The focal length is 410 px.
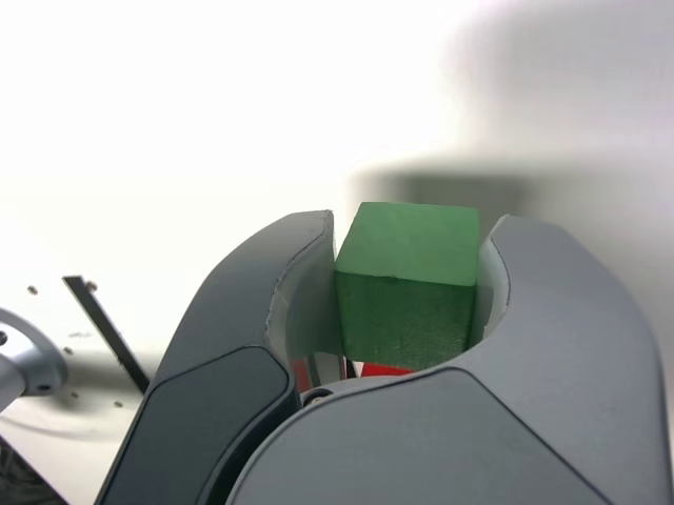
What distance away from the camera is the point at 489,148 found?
17.8 cm

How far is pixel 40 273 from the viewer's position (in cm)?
30.8

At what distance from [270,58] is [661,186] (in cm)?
17.5

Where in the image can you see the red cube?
(383, 370)

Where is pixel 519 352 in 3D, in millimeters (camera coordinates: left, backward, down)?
(-29, -64, 16)

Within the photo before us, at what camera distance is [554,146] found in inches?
6.72

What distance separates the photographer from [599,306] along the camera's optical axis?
0.070 m

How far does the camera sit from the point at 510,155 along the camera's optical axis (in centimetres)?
17.7

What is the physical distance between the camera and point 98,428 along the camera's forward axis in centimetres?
42.5

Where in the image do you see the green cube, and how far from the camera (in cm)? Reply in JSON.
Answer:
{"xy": [410, 282], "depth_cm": 10.5}

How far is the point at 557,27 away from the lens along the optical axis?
0.489 ft

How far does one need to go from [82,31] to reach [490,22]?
187 millimetres

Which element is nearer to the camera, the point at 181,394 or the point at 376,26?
the point at 181,394

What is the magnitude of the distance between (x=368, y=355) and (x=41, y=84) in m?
0.228

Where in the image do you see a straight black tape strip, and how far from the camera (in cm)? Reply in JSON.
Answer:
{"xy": [104, 327], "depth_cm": 32.4}

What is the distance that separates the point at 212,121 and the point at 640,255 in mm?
213

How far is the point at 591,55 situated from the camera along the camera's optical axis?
151 mm

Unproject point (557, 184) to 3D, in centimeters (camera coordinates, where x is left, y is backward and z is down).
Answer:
(-9.8, -17.9, -3.0)

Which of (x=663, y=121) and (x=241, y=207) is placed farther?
(x=241, y=207)

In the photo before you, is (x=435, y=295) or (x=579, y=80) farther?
(x=579, y=80)
